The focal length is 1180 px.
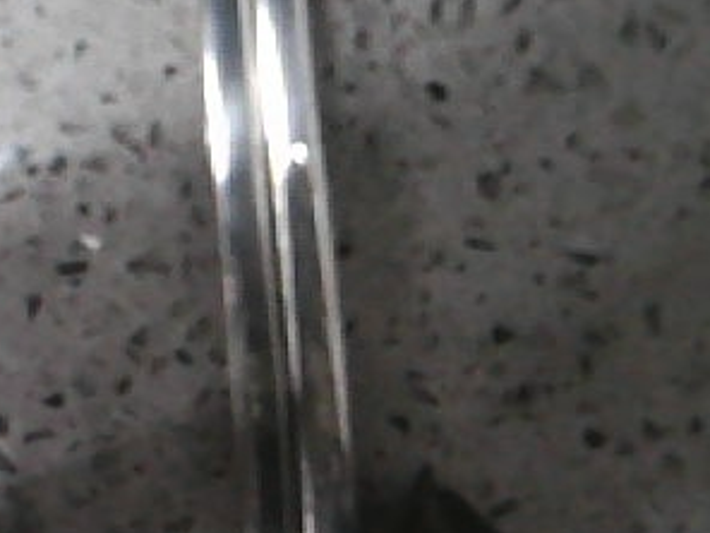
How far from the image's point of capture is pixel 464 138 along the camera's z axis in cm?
11.1

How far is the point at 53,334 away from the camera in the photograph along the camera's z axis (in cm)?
11.4

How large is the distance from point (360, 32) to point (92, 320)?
1.48 inches

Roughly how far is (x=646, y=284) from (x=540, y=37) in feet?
0.085

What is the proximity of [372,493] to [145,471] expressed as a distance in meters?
0.023

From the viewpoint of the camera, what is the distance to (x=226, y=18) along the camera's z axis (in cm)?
10.5

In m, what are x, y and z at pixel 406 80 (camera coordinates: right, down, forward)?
(0.005, -0.017, 0.109)

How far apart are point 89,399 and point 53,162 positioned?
0.025 m

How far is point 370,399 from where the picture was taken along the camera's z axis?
119 millimetres

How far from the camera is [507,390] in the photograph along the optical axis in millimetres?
120

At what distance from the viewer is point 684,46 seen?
0.110 meters

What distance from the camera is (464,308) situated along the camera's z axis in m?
0.116

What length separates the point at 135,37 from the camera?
4.14 inches

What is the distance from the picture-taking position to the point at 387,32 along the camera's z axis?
4.22 inches

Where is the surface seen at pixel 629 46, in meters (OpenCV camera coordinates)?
(0.024, -0.019, 0.110)

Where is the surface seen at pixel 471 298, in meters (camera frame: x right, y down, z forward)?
(0.011, 0.003, 0.116)

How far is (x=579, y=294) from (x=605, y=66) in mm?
22

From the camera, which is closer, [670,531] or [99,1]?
[99,1]

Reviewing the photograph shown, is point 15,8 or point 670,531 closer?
point 15,8
